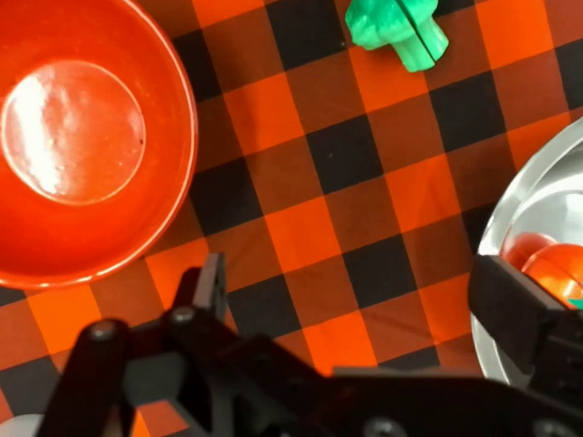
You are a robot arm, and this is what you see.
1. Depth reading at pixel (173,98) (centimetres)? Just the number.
22.4
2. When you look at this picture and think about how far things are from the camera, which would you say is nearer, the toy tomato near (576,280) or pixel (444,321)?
toy tomato near (576,280)
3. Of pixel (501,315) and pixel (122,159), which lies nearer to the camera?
pixel (501,315)
